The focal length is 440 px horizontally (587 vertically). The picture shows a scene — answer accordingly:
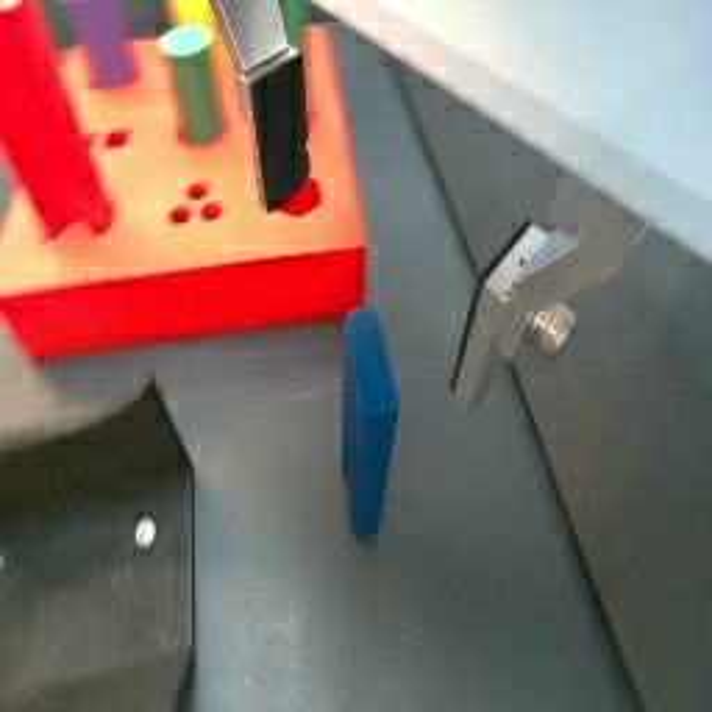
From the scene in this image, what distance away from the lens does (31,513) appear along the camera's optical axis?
0.768 feet

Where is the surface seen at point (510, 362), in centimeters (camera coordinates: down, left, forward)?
(0.4, -11.1, 29.6)

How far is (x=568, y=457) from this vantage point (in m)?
0.247

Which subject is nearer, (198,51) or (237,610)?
(237,610)

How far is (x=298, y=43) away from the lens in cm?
29.1

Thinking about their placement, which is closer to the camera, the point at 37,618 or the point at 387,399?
the point at 387,399

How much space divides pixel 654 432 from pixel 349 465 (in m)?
0.157

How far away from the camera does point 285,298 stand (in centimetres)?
29.1

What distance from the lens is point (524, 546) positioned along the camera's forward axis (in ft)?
0.787

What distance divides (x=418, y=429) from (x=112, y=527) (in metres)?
0.179

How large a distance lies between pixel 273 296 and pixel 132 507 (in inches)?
4.97

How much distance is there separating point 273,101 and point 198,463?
18.2cm

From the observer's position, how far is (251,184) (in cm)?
29.8

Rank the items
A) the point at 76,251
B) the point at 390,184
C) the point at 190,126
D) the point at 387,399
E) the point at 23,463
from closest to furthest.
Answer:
1. the point at 387,399
2. the point at 23,463
3. the point at 76,251
4. the point at 190,126
5. the point at 390,184

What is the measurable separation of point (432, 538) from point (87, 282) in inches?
9.06

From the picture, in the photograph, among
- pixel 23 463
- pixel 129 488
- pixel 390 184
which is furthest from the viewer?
pixel 390 184

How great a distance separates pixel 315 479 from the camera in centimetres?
25.5

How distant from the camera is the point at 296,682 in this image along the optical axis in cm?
20.8

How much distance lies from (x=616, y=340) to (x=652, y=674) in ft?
0.409

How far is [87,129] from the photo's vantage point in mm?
326

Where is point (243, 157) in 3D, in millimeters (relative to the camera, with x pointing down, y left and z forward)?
(-108, 75, 312)

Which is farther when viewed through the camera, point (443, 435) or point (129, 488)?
point (443, 435)

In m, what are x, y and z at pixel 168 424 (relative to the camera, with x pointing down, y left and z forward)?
(0.026, 0.091, 0.219)
